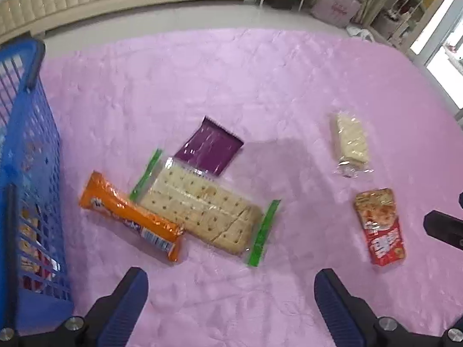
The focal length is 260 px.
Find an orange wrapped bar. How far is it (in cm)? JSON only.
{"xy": [130, 217], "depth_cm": 21.8}
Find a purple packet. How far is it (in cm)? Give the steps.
Position in the image: (209, 145)
Endpoints: (190, 136), (229, 165)
Size in pixels = sqrt((229 - 190)^2 + (165 - 136)^2) = 49 px
True size ≈ 5.3 cm
Distance = focal length * true size / size in pixels = 260 * 5.3 / 49 = 28.1 cm
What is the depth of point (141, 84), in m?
0.304
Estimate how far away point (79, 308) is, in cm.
18.9
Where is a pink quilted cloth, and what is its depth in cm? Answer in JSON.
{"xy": [234, 332], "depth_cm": 20.6}
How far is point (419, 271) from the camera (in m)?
0.256
